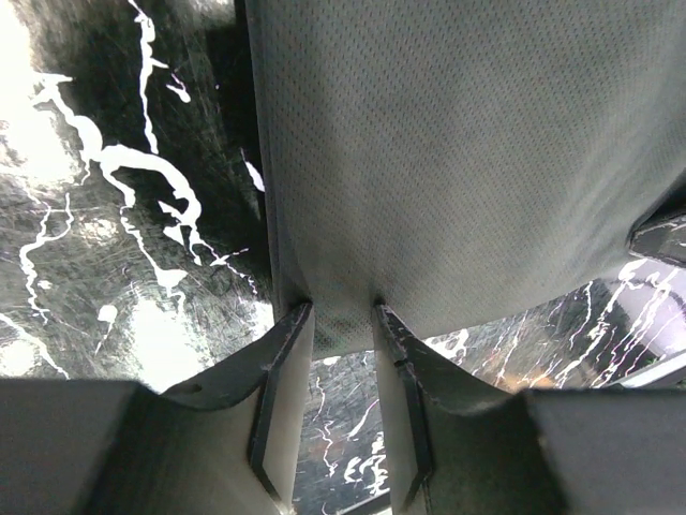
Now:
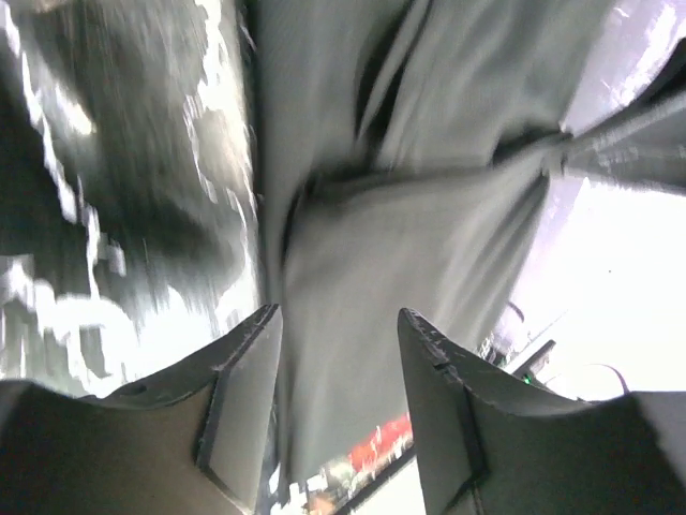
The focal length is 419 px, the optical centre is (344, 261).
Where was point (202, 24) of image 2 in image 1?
out of view
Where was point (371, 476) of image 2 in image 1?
hidden
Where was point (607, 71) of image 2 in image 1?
out of view
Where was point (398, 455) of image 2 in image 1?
hidden
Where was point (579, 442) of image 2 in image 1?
on the gripper
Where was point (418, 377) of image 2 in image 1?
on the gripper
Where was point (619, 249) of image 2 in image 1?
out of view
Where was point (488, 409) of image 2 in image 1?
on the gripper
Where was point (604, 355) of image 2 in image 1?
out of view
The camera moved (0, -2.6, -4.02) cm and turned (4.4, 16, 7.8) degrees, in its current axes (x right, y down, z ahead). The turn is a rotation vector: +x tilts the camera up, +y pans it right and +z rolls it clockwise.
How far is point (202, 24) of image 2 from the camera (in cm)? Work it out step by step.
In image 1: out of view, so can't triangulate
Depth ≈ 10.2 cm
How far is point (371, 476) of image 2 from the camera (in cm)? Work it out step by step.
In image 1: hidden, so can't triangulate
Depth ≈ 38.3 cm
